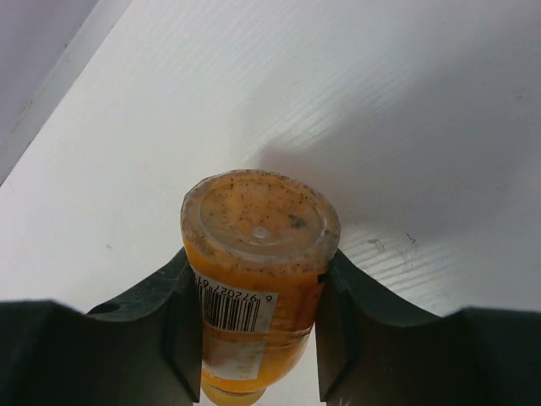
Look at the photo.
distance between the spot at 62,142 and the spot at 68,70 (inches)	2
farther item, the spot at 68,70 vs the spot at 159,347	spot at 68,70
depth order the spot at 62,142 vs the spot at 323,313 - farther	spot at 62,142
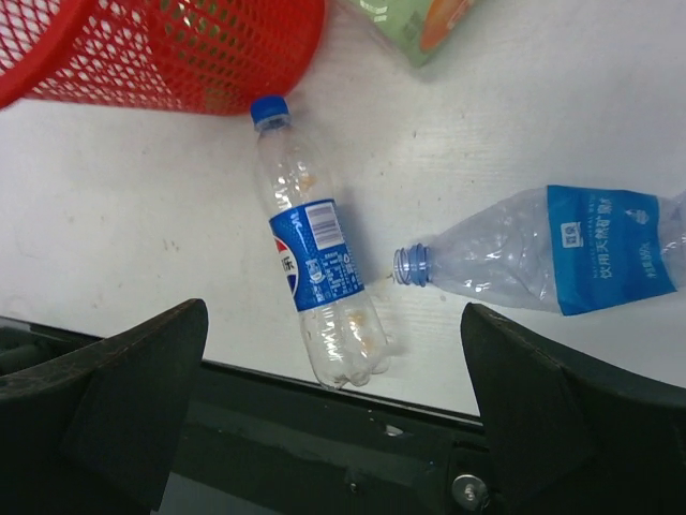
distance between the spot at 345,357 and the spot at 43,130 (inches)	18
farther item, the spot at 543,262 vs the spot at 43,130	spot at 43,130
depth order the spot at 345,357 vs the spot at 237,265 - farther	spot at 237,265
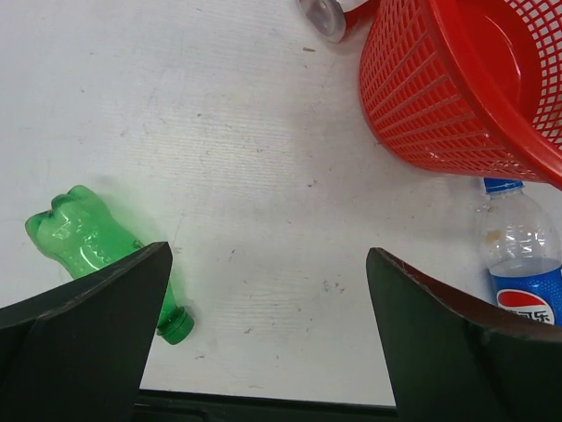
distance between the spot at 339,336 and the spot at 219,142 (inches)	9
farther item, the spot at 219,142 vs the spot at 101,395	spot at 219,142
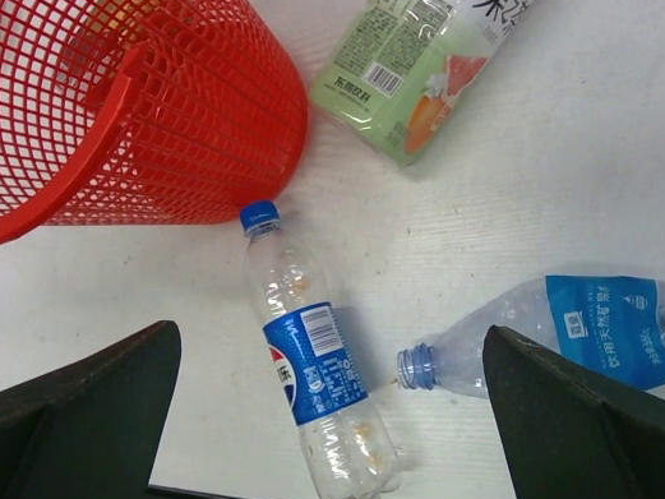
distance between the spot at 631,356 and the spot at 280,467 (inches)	11
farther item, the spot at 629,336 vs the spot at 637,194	spot at 637,194
